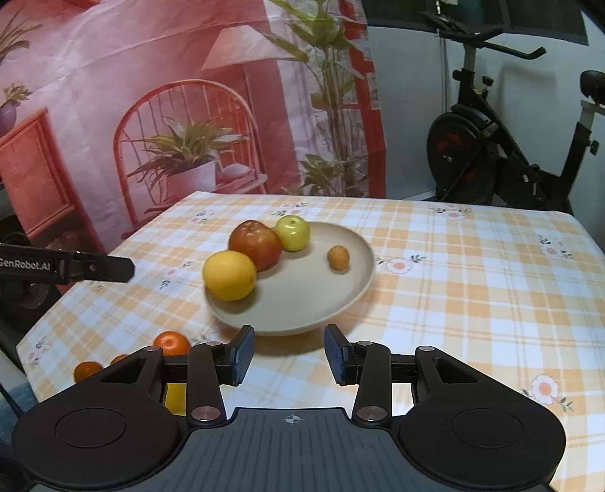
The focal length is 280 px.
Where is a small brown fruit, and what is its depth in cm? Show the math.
Location: (339, 257)
Edges: (338, 245), (338, 270)
Size in pixels = 270 - 245 = 25 px
Real size: about 2.8 cm
Depth = focal length * real size / size in pixels = 280 * 2.8 / 25 = 31.4 cm
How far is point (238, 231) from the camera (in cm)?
33.7
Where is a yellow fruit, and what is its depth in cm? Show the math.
Location: (227, 272)
Edges: (202, 275), (256, 275)
Size in pixels = 256 - 202 = 54 px
Real size: about 5.9 cm
Depth = focal length * real size / size in pixels = 280 * 5.9 / 54 = 30.6 cm
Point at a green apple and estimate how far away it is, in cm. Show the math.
Location: (293, 229)
Edges: (285, 216), (302, 249)
Size in pixels = sqrt((302 - 285)^2 + (249 - 216)^2) = 37 px
Real size: about 4.8 cm
Depth = focal length * real size / size in pixels = 280 * 4.8 / 37 = 36.3 cm
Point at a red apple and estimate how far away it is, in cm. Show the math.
Location: (250, 238)
Edges: (235, 227), (278, 260)
Size in pixels = sqrt((278 - 235)^2 + (260 - 227)^2) = 54 px
Real size: about 6.5 cm
Depth = focal length * real size / size in pixels = 280 * 6.5 / 54 = 33.7 cm
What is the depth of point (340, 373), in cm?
9.6
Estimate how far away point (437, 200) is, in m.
1.334
